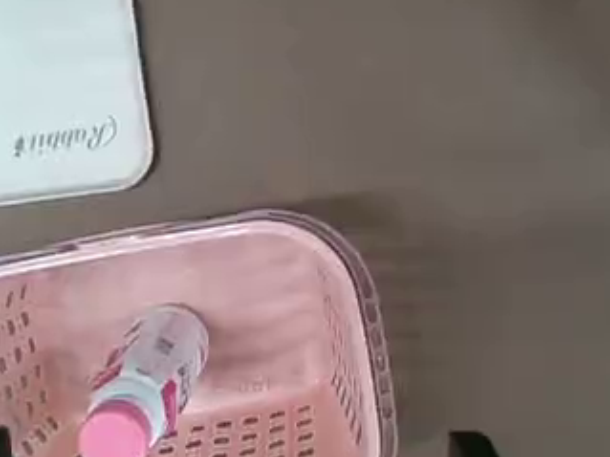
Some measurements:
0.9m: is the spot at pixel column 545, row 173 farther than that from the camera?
nope
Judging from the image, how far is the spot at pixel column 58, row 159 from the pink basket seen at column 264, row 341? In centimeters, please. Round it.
22cm
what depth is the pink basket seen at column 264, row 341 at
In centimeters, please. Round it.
62cm
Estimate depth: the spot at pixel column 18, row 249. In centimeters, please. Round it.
61cm
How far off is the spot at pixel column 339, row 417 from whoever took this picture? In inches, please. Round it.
21in
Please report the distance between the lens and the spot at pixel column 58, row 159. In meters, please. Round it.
0.59m
